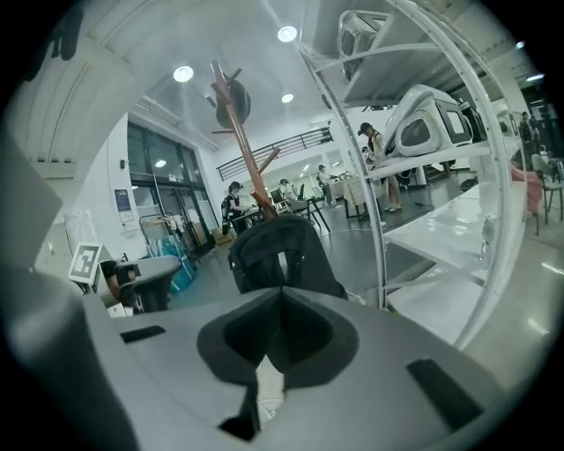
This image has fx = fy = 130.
### I want the one farther from the camera, the spot at (x=348, y=181) or the spot at (x=400, y=232).
Of the two, the spot at (x=348, y=181) and the spot at (x=400, y=232), the farther is the spot at (x=348, y=181).

### Can you tell how far the spot at (x=250, y=154) is from the camera? Measure in m.
The camera sees the spot at (x=250, y=154) at a depth of 0.38 m.

### Tell me which of the spot at (x=316, y=158) and the spot at (x=190, y=193) sits nearer to the lens.
Looking at the spot at (x=316, y=158) and the spot at (x=190, y=193), the camera sits closer to the spot at (x=190, y=193).

### Estimate the distance from the camera to the spot at (x=353, y=267). Measure in m.
The depth of the spot at (x=353, y=267) is 1.04 m.

### How far does the spot at (x=312, y=121) lie from the point of view of this shot? Measure in m.
The camera sees the spot at (x=312, y=121) at a depth of 5.06 m.

### What is the direct line distance between the spot at (x=400, y=232) and the spot at (x=312, y=121)? Measure in m.
Going straight from the spot at (x=400, y=232) to the spot at (x=312, y=121) covers 6.51 m.

